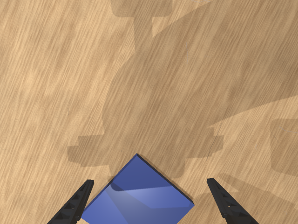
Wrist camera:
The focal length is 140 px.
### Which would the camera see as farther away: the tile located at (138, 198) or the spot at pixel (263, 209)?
The spot at pixel (263, 209).

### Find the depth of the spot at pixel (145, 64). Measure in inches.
Approx. 4.9 inches.

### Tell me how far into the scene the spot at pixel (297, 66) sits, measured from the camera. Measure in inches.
Approx. 5.4 inches.

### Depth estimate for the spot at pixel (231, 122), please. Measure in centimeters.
Approx. 13.9 centimeters.

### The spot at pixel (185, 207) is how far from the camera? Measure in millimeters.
Approx. 138 millimeters.

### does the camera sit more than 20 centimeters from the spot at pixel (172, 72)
No.

